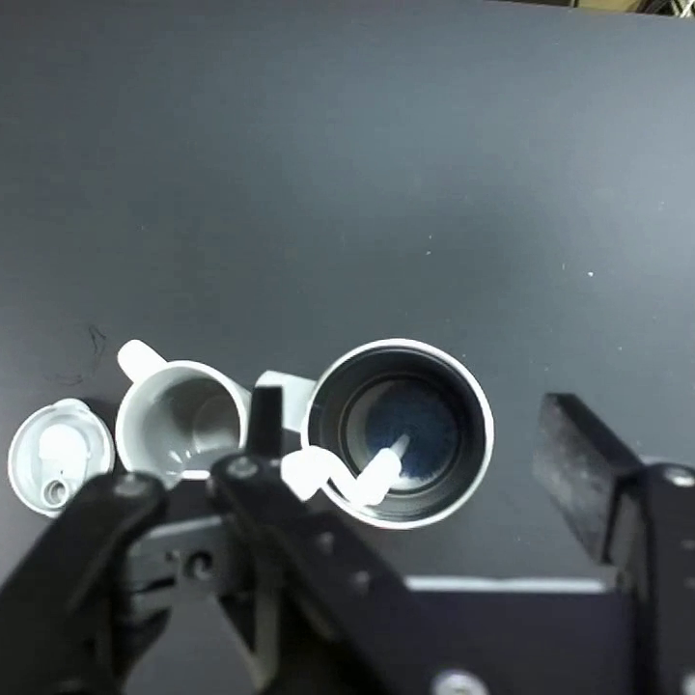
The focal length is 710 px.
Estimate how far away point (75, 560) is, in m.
0.097
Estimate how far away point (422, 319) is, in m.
0.553
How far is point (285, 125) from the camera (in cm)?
59.1
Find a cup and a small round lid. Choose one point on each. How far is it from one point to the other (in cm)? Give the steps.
Cup: pixel (180, 421), depth ≈ 53.8 cm
Small round lid: pixel (61, 452), depth ≈ 57.6 cm
Gap in the image plane ≈ 10.7 cm
Depth gap = 57.6 - 53.8 = 3.8 cm
Total distance = √(gap in the image plane² + depth gap²) = √(10.7² + 3.8²) = 11.4 cm
